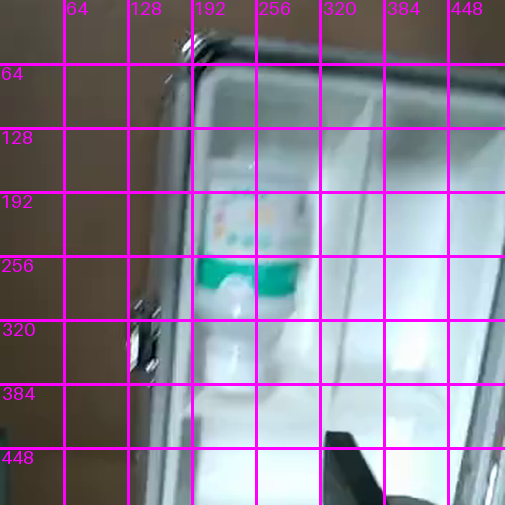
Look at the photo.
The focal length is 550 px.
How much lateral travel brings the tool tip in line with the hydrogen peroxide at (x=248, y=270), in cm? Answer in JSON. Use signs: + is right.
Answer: {"right_cm": 2.7}
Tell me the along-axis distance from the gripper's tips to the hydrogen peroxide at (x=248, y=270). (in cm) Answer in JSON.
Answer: {"result_cm": 6.9}
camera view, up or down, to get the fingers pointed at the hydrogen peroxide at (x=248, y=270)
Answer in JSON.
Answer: {"result": "up"}
